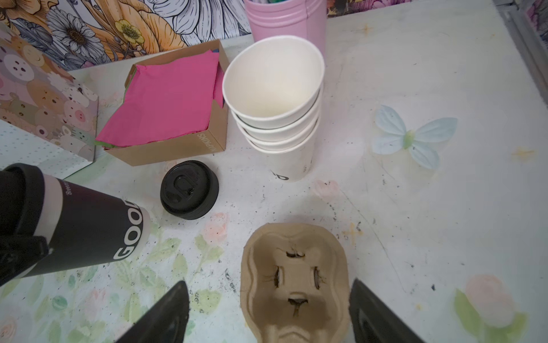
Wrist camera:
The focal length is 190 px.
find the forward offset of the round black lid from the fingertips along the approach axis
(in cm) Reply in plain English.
For the fingertips to be even with the round black lid, the arm must advance 19.5 centimetres.
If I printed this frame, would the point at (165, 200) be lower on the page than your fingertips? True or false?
False.
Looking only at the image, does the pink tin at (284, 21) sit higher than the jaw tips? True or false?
True.
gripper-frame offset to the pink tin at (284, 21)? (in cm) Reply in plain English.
The gripper-frame move from the fingertips to the pink tin is 1.6 centimetres right, 14.1 centimetres up and 21.0 centimetres forward.
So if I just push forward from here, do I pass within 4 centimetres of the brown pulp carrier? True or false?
false
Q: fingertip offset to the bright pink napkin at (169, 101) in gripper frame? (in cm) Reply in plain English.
Relative to the jaws and in their own frame, the bright pink napkin is 19.7 centimetres left, 4.8 centimetres up and 33.2 centimetres forward.
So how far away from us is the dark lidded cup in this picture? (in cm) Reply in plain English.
The estimated depth of the dark lidded cup from the camera is 17.3 centimetres.
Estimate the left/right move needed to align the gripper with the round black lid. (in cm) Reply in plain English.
The lateral shift required before the jaws line up with the round black lid is 12.6 centimetres left.
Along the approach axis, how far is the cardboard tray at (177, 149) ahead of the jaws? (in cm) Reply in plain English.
The approach-axis offset between the TCP and the cardboard tray is 26.3 centimetres.
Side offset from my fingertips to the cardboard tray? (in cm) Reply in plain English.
The side offset from the fingertips to the cardboard tray works out to 16.4 centimetres left.
